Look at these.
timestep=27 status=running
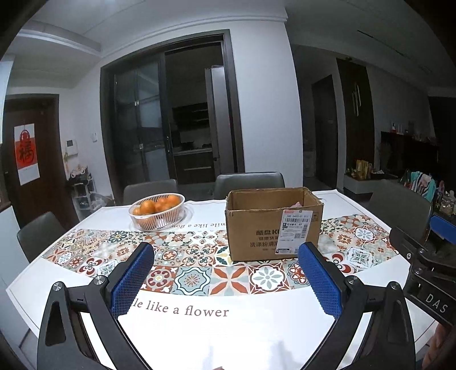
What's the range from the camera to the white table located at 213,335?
24.0cm
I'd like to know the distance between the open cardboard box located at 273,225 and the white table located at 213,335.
27.2cm
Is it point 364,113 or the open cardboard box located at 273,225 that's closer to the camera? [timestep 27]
the open cardboard box located at 273,225
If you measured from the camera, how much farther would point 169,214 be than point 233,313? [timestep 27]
35.0cm
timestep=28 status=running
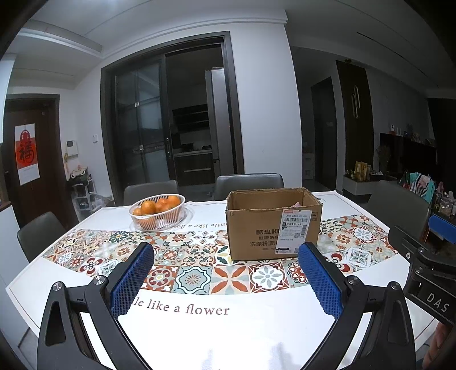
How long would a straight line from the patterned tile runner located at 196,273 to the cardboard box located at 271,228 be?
21.9cm
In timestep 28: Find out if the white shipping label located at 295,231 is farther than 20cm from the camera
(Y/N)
Y
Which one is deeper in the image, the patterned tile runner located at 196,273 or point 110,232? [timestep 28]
point 110,232
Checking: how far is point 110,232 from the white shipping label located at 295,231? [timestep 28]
71.1cm
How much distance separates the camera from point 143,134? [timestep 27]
170.0cm
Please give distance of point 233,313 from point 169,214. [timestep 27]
44.7cm
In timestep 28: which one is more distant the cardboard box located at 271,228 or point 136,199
point 136,199
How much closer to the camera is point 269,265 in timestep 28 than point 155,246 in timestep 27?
11.8cm
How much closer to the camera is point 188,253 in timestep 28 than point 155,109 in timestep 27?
110.8cm
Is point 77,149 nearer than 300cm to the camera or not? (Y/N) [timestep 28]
Y
